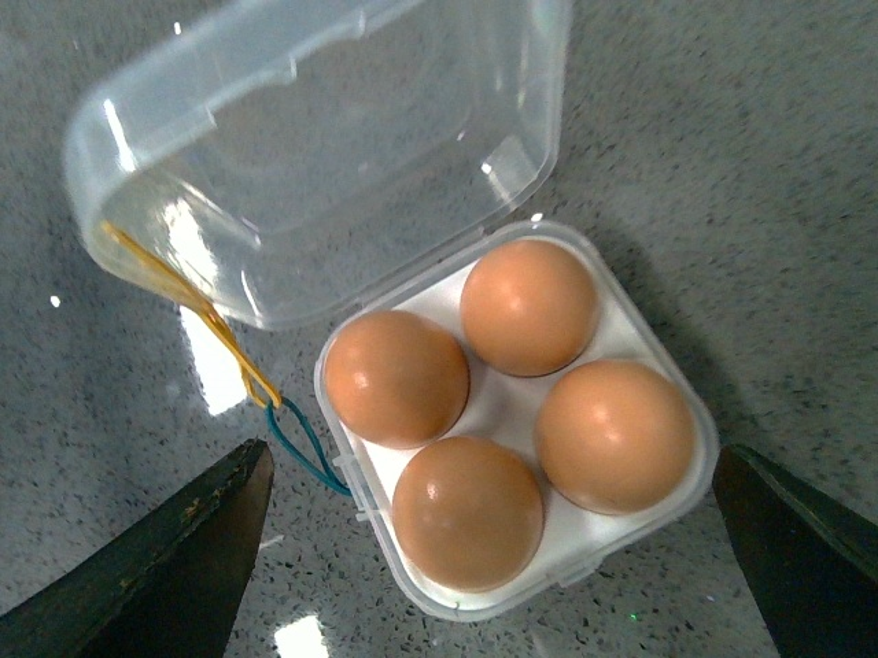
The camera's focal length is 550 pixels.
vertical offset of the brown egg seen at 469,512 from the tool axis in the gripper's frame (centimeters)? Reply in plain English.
Move 4 cm down.
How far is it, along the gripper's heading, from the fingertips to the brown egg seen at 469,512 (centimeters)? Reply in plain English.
2 cm or so.
